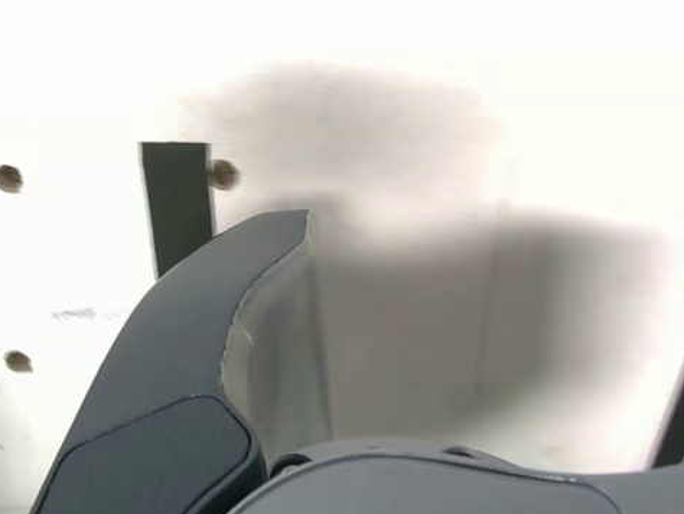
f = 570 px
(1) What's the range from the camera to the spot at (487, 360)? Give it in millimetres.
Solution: about 206 millimetres
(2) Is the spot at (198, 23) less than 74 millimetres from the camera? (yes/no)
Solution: no
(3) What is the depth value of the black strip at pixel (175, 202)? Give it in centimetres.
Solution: about 17.1 centimetres
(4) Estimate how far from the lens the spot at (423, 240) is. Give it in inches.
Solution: about 7.2 inches
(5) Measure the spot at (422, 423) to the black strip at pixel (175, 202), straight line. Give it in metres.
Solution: about 0.123 metres
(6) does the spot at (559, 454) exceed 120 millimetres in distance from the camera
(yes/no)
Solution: yes
